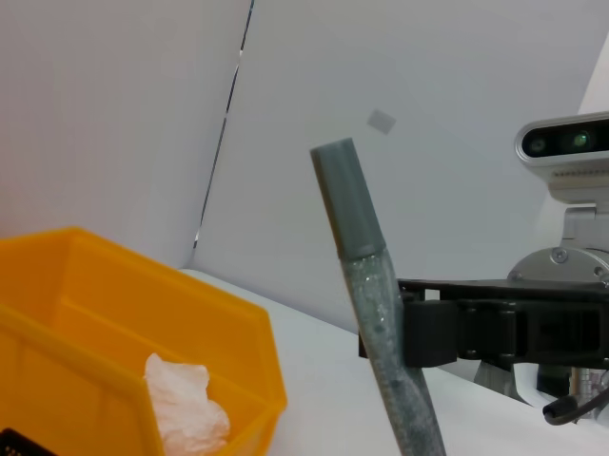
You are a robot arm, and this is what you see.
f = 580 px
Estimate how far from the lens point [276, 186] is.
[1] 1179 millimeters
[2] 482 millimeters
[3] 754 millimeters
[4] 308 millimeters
3
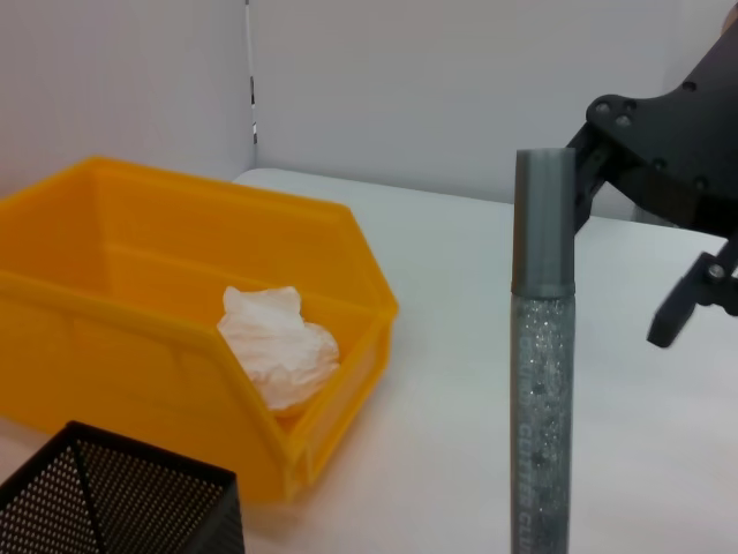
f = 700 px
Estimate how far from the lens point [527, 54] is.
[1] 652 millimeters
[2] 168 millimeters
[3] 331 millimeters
1
